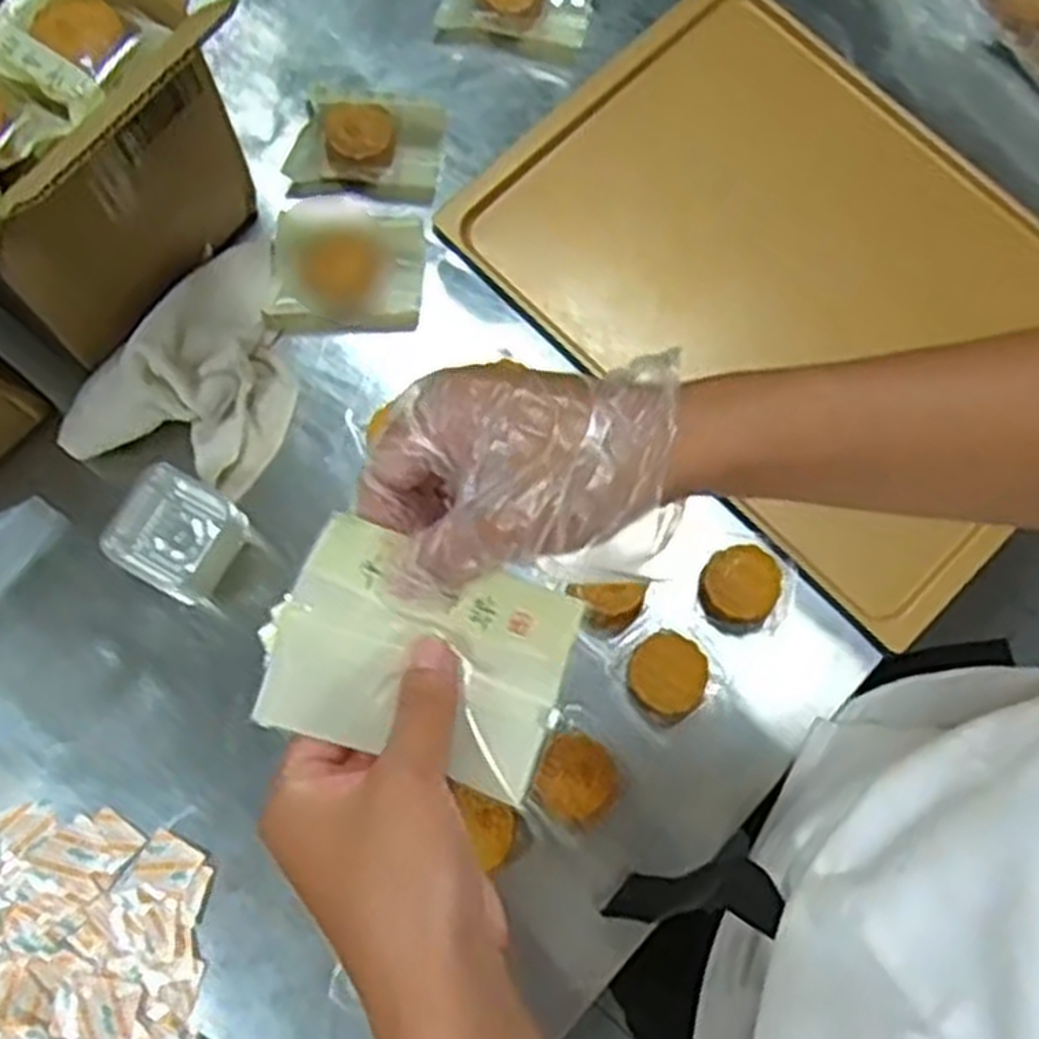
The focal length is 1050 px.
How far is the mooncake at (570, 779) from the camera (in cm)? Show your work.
Opposite edges: (598, 741), (551, 818)
Real span ≈ 5.3 cm
Span in pixels = sqrt((598 - 551)^2 + (818 - 741)^2) = 90 px
Distance from the camera = focal length * real span / span in pixels = 1050 * 5.3 / 90 = 61.8 cm
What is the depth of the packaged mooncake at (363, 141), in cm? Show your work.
Opposite edges: (287, 157), (443, 156)
Real span ≈ 11.1 cm
Span in pixels = sqrt((443 - 287)^2 + (157 - 156)^2) = 156 px
Distance from the camera = focal length * real span / span in pixels = 1050 * 11.1 / 156 = 74.7 cm
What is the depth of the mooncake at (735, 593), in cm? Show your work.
Opposite edges: (740, 544), (740, 632)
Real span ≈ 5.6 cm
Span in pixels = 632 - 544 = 88 px
Distance from the camera = focal length * real span / span in pixels = 1050 * 5.6 / 88 = 66.8 cm
